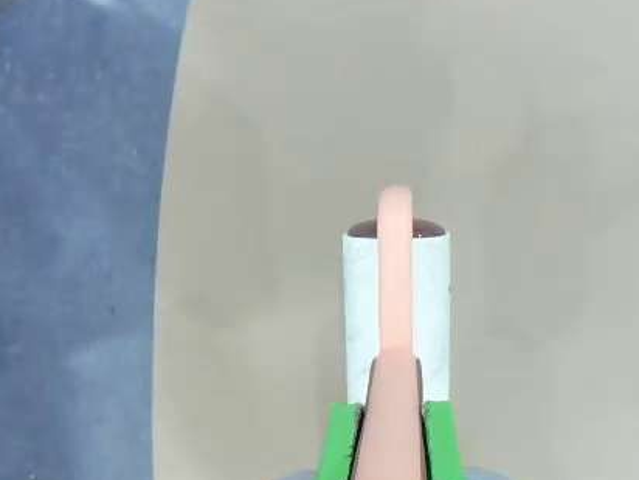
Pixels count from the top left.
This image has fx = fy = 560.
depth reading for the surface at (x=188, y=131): 32.5 cm
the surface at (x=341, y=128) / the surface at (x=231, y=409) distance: 18.4 cm
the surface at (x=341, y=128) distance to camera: 32.7 cm
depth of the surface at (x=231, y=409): 33.9 cm
